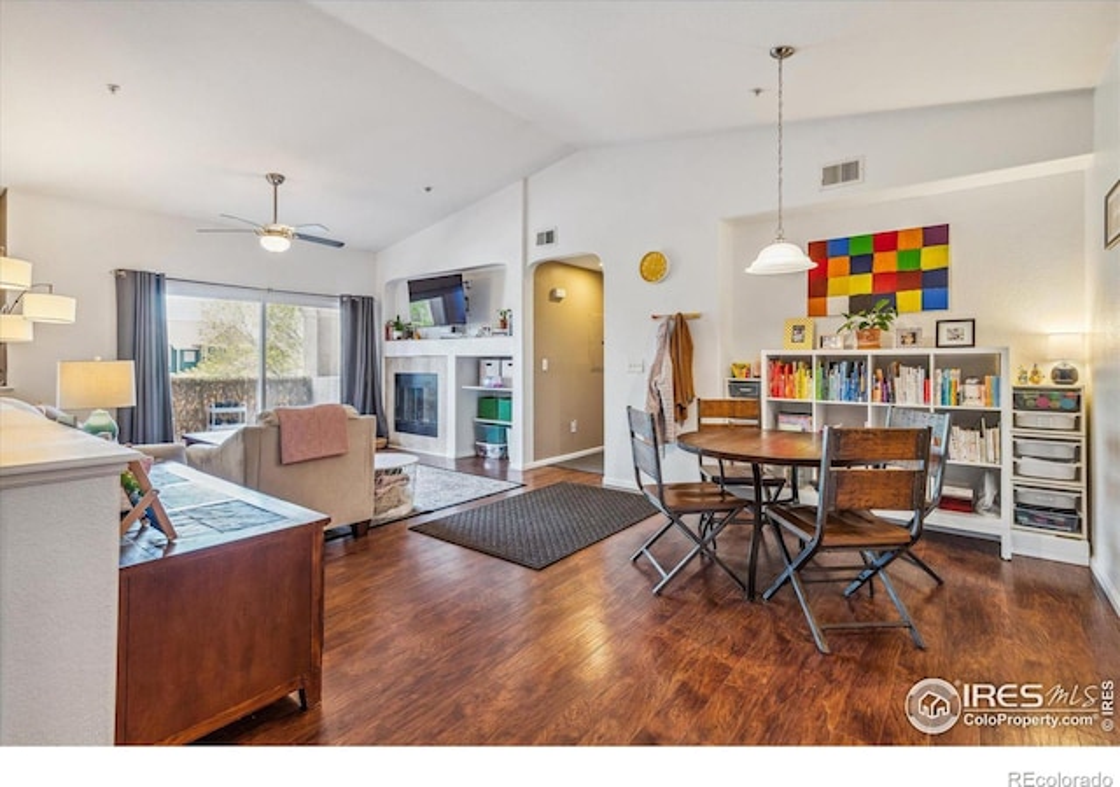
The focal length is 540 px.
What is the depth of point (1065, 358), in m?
3.145
